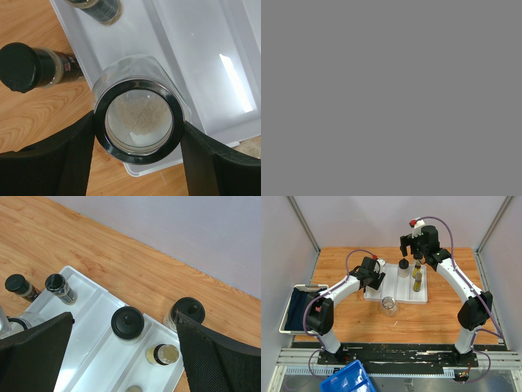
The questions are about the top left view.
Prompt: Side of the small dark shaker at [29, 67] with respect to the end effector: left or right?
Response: I'd say left.

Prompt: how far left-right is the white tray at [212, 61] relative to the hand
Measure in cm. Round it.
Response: Something like 8 centimeters to the right.

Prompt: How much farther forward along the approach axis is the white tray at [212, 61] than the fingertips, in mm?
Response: Estimated 95 millimeters.

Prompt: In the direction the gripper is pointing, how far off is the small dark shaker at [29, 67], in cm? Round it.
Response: I'd say 3 centimeters.

